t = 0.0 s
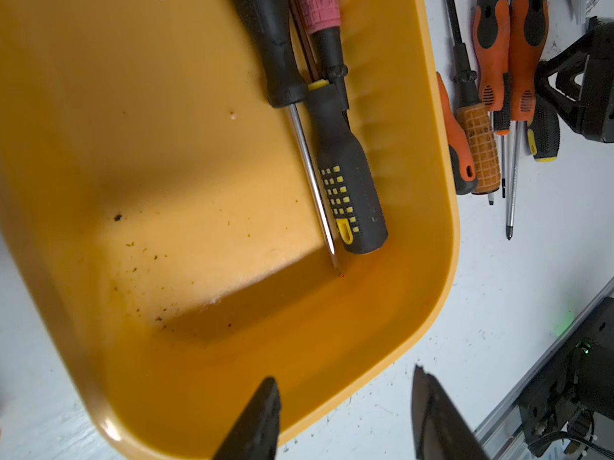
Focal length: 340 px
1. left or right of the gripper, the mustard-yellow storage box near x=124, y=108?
Left
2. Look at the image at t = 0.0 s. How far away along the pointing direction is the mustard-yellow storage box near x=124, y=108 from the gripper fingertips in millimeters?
88 mm
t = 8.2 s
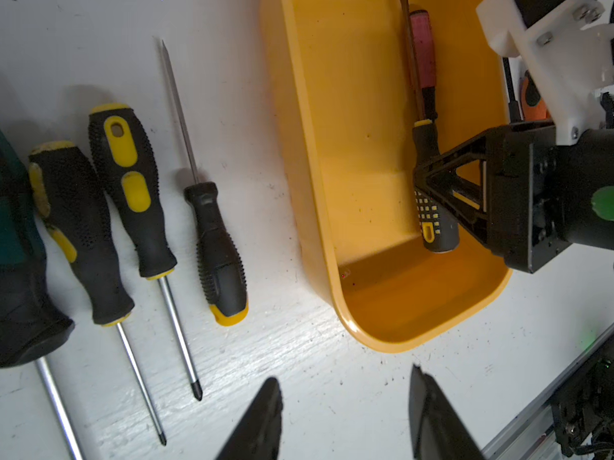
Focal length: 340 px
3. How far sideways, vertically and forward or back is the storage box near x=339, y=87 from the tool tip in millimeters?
Left 5 mm, up 42 mm, forward 192 mm
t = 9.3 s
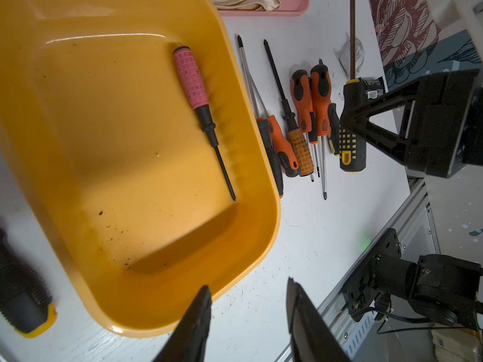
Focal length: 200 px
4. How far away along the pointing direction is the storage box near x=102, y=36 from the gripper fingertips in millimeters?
151 mm
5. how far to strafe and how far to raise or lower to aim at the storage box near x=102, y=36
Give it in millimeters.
Left 131 mm, up 111 mm
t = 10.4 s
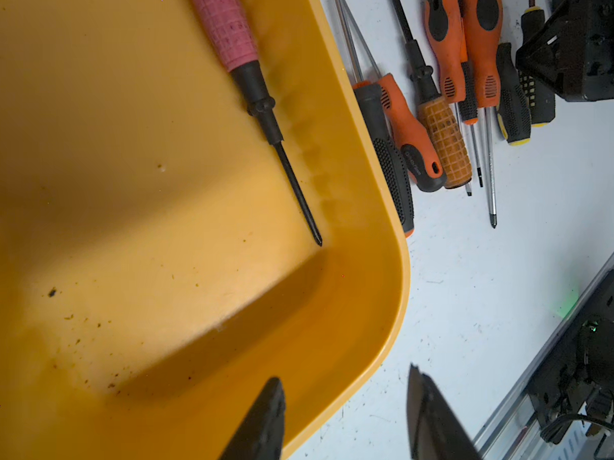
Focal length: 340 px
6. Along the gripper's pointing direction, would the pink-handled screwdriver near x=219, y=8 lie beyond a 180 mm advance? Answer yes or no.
No
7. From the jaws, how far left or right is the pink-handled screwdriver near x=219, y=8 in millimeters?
Left 62 mm
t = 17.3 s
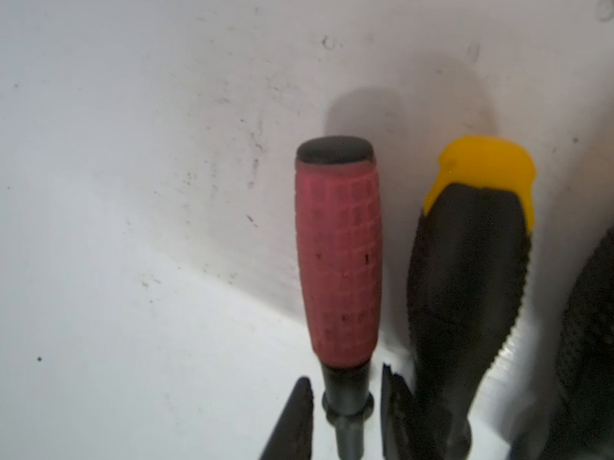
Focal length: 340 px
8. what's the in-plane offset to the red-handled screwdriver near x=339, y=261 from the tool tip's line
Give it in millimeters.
Left 2 mm, up 42 mm
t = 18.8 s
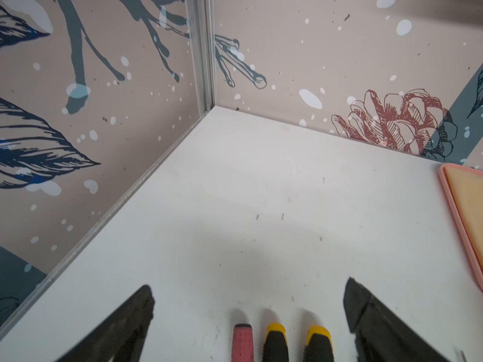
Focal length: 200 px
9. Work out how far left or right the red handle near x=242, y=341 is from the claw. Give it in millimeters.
Left 7 mm
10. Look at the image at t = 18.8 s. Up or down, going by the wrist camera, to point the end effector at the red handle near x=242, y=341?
Down
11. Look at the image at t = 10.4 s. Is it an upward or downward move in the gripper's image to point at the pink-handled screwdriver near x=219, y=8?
Up
